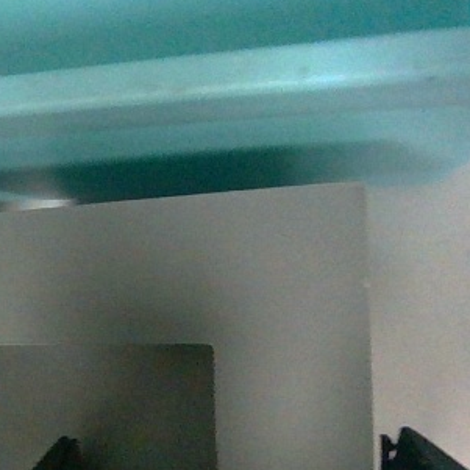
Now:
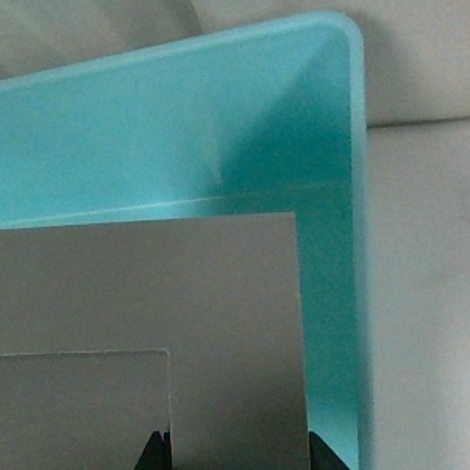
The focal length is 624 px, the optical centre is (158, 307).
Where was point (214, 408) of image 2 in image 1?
moved
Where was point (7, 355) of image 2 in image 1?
moved
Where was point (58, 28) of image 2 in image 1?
out of view
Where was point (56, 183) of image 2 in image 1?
out of view
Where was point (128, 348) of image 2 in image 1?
moved
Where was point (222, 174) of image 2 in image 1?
out of view
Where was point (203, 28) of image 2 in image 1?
out of view
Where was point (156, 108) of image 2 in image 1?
out of view
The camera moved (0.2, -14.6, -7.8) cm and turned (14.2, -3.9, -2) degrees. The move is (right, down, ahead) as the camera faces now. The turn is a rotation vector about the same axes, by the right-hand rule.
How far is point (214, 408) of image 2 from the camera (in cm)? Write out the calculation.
Match in image 1: it moved, so can't triangulate
Depth by eye ~ 8.8 cm
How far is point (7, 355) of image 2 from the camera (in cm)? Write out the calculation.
Match in image 1: it moved, so can't triangulate
Depth by eye ~ 9.2 cm
